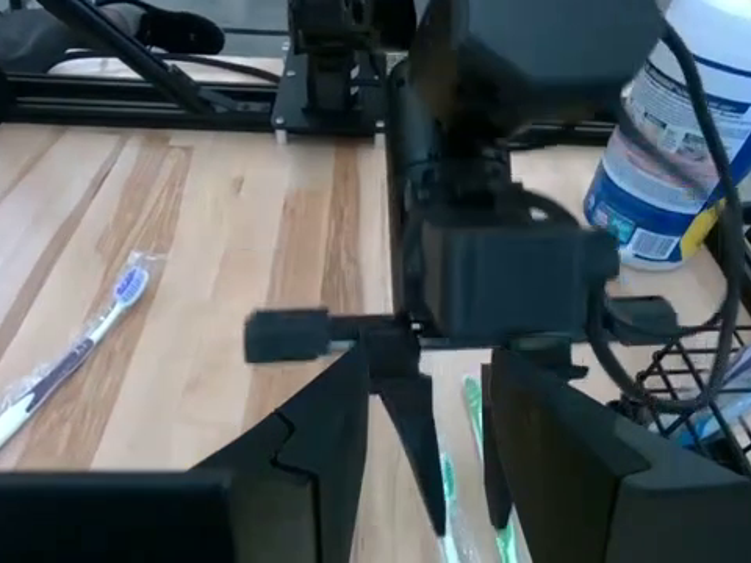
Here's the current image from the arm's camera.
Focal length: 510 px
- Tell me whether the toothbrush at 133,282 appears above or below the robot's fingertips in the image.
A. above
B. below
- A
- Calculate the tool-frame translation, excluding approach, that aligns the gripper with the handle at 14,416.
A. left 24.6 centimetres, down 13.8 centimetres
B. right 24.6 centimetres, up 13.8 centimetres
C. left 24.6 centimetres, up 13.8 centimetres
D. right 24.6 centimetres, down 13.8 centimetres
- A
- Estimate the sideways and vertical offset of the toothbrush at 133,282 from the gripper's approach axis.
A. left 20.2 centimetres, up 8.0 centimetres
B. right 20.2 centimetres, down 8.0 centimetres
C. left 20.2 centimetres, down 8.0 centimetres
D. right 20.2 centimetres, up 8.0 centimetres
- C
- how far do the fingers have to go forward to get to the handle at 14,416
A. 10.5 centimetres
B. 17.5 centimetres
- B
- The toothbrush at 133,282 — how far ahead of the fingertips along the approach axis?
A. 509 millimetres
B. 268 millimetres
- B
